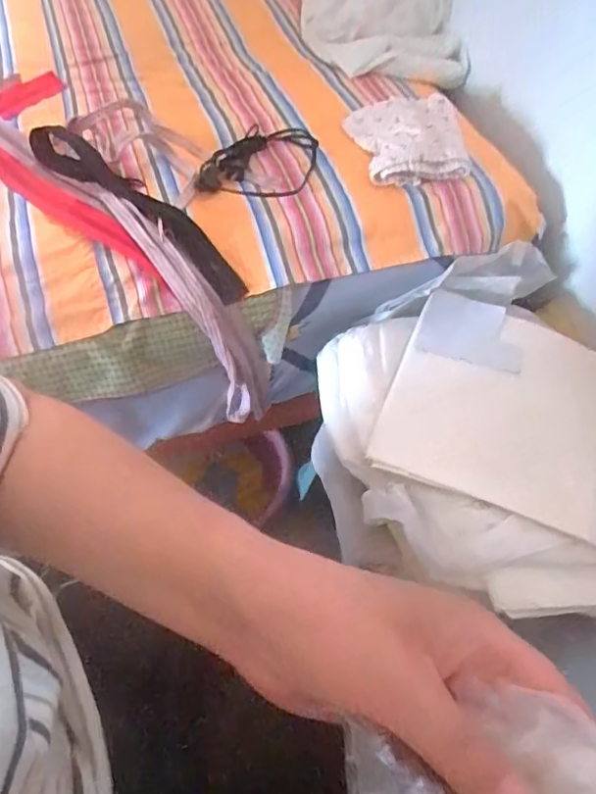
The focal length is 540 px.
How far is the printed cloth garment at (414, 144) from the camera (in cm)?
67.6
